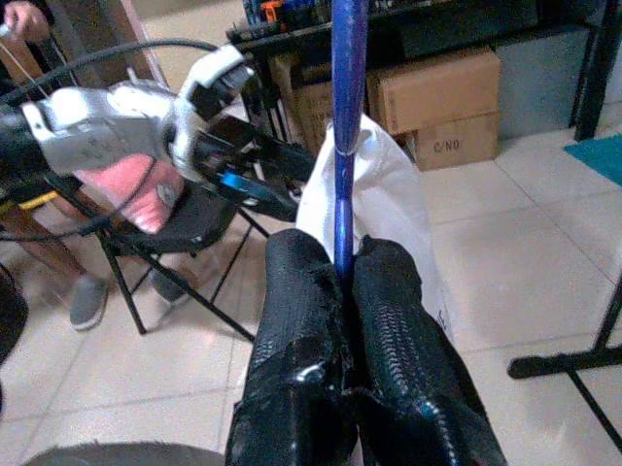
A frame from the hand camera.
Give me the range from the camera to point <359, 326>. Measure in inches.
3 in
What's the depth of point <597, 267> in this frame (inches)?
39 in
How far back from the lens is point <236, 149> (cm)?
32 cm
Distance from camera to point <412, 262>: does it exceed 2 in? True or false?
True
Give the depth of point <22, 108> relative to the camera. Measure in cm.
31 cm
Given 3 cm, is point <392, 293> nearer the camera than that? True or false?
False
